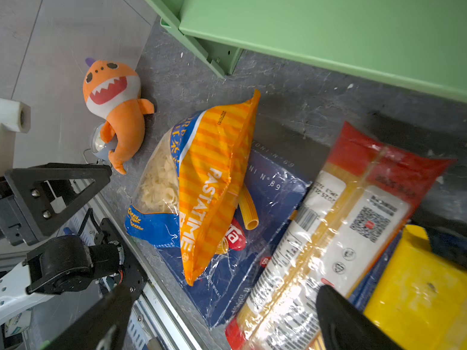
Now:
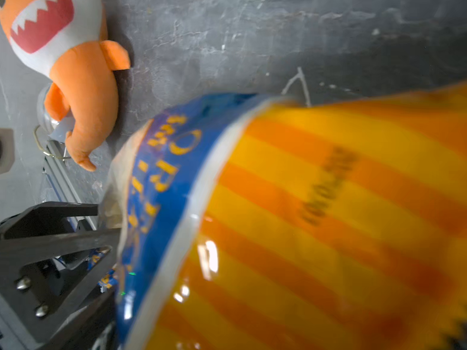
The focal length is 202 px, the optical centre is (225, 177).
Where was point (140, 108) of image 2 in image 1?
[159, 134]
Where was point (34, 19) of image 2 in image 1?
[106, 87]
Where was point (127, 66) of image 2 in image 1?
[152, 112]
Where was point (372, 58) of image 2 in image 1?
[266, 101]
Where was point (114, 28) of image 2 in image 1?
[145, 93]
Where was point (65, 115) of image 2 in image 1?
[111, 139]
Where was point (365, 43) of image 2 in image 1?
[263, 95]
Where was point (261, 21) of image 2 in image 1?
[224, 88]
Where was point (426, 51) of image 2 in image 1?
[282, 98]
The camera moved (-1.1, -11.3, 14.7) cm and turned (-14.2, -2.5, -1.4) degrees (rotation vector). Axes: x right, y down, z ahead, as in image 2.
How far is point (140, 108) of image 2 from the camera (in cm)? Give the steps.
Same point in image 1: (159, 134)
Lens distortion: small
With the camera's turn undone = (159, 134) rotated by (14.2, 2.5, 1.4) degrees = (165, 77)
Parallax in y = 77 - 108 = -31 px
Pixels from centre = 77 - 177 = -100 px
Depth = (focal length * move down - pixels from centre * move ahead) / parallax = (202 * (-11.3) - (-100) * 14.7) / (-31) = (-2282.6 - (-1470)) / (-31) = -812.6 / (-31) = 26.2 cm
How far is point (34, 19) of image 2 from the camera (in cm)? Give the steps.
Same point in image 1: (106, 87)
Lens distortion: small, but non-square pixels can throw off triangulation
Depth by eye: about 22.0 cm
